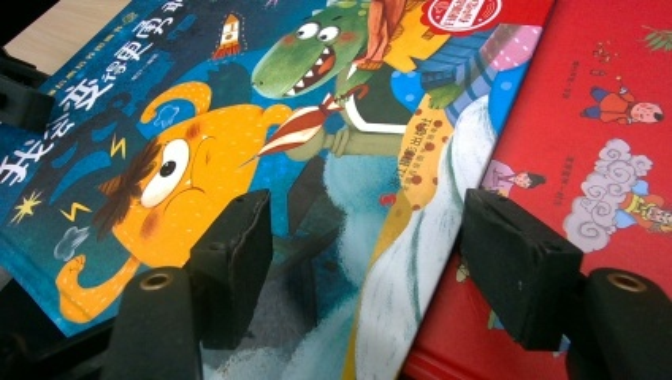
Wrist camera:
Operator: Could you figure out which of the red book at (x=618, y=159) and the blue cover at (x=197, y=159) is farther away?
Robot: the blue cover
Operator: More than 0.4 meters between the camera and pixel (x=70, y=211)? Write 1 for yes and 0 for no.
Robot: 0
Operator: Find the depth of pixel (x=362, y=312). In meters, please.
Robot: roughly 0.091 meters
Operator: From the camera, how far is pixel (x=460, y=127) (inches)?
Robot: roughly 4.4 inches
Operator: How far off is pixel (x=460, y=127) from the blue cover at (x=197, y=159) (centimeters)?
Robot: roughly 11.5 centimeters
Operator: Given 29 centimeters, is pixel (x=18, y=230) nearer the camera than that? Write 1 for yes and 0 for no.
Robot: 1
